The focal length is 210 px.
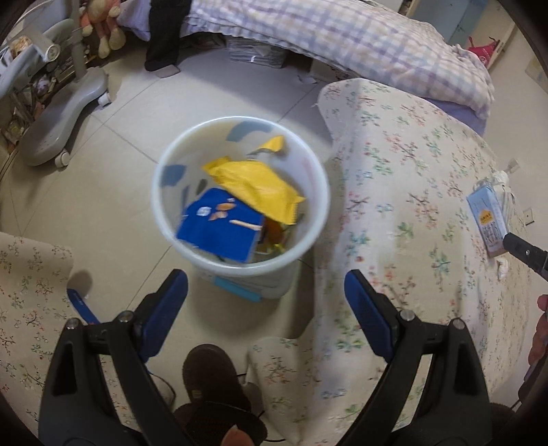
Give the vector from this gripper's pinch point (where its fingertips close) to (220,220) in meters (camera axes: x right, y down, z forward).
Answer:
(-0.043, -0.031, 0.070)

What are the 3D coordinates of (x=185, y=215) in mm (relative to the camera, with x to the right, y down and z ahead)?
(-77, -1, 193)

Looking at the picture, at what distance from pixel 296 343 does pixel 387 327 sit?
1.018 feet

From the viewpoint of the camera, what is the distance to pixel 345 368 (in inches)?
5.75

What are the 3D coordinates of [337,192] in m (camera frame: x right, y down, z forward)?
(0.109, -0.036, 0.305)

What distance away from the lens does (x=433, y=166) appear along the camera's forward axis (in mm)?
238

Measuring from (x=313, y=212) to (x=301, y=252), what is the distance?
0.05m

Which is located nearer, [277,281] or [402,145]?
[402,145]

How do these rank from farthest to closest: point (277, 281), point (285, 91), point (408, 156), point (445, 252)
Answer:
point (285, 91) → point (277, 281) → point (408, 156) → point (445, 252)

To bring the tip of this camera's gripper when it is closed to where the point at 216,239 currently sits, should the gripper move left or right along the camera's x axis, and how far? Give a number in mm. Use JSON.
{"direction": "left", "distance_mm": 43}

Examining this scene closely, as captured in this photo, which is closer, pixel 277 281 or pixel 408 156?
pixel 408 156

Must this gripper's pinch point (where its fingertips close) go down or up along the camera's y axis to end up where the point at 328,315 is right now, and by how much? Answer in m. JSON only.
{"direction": "down", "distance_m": 0.073}

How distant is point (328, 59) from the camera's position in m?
0.45

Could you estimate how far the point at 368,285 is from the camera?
0.295 feet

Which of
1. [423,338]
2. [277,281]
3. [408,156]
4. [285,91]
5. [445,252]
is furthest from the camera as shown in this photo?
[285,91]

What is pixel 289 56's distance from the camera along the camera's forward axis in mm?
847

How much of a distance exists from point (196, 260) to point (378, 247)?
176mm

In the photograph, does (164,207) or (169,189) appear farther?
(169,189)

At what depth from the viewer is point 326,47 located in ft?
1.34

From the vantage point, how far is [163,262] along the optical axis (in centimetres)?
45.5

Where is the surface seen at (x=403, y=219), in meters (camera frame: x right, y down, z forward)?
(0.156, 0.004, 0.202)

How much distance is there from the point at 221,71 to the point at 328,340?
968mm

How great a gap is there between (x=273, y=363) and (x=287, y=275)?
0.511 feet

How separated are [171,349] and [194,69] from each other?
1030 mm

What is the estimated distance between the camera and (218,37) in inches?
30.13

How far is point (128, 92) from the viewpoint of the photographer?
0.66 meters

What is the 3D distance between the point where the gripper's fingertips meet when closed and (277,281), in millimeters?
237
